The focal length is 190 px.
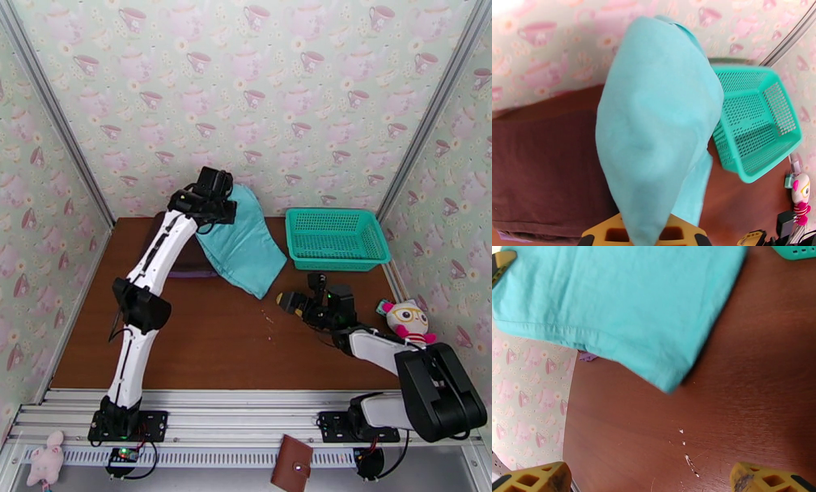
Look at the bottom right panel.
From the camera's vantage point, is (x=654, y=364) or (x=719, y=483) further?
(x=654, y=364)

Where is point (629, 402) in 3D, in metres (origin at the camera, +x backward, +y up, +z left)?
(-0.288, -0.052, 0.039)

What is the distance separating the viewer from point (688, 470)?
0.165m

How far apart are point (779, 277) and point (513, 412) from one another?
0.875m

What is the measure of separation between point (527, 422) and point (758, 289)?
0.837m

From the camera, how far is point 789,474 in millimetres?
61

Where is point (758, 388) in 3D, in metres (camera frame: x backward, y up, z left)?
(-0.133, -0.015, -0.085)

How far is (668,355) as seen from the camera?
20.0 centimetres

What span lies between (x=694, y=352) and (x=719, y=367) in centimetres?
3.4

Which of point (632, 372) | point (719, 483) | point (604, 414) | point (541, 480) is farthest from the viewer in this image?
point (604, 414)

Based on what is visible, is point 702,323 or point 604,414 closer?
point 702,323

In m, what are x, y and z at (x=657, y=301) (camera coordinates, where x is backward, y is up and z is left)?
(-0.205, 0.079, -0.003)

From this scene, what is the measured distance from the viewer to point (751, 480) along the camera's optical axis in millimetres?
66

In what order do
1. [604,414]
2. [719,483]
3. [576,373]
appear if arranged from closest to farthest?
[719,483]
[604,414]
[576,373]

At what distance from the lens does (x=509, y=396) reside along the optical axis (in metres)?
0.572

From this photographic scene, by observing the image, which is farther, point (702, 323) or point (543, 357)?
point (543, 357)

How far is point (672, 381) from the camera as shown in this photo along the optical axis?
192 millimetres

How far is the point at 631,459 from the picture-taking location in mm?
247

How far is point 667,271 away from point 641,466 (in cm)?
25.2

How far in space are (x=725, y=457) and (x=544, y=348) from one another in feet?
2.587

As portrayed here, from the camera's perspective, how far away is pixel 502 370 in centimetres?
56.2

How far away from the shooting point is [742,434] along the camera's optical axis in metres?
0.133

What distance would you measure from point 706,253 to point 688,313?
8.0 cm
